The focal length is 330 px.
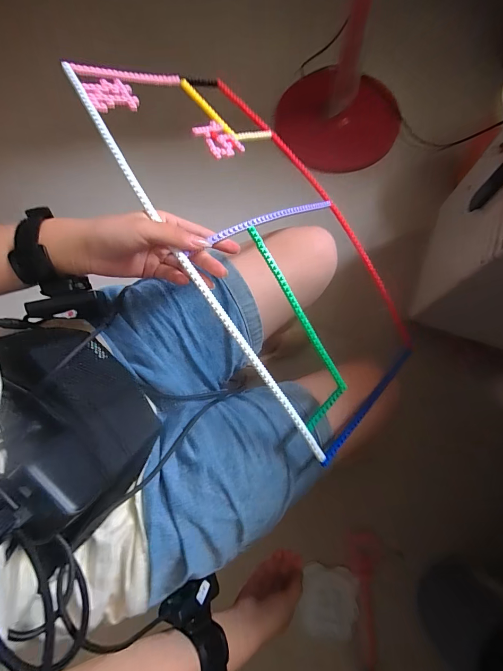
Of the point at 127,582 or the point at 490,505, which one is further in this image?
the point at 490,505

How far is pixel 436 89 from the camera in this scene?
4.264 ft

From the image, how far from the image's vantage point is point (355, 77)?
1097 millimetres

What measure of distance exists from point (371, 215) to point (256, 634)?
1136mm

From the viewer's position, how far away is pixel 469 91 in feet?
3.988

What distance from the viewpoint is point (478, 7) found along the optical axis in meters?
1.159

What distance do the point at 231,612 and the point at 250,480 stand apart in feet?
0.648

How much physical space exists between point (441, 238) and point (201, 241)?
817 millimetres

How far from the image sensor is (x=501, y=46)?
1.110 meters

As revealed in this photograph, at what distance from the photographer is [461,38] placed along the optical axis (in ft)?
4.014

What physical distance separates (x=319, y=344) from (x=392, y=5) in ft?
5.776

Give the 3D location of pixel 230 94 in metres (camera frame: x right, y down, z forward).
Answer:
(-0.033, -0.371, 0.505)

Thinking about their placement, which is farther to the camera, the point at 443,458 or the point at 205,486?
the point at 443,458

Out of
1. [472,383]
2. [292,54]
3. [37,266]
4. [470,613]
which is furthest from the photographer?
[292,54]

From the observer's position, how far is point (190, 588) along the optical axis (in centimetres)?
38.0

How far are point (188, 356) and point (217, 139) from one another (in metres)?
0.278

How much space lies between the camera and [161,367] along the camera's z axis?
383 millimetres

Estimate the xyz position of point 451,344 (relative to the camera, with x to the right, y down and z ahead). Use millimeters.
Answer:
(558, 24, 913)

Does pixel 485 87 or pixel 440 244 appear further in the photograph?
pixel 485 87

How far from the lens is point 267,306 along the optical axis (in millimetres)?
461

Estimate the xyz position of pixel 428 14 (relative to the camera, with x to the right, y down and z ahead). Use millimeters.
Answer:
(700, -1269, 1297)

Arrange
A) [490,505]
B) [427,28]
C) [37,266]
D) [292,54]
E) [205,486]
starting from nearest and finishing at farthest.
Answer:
[37,266] → [205,486] → [490,505] → [292,54] → [427,28]

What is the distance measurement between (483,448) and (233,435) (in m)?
0.813
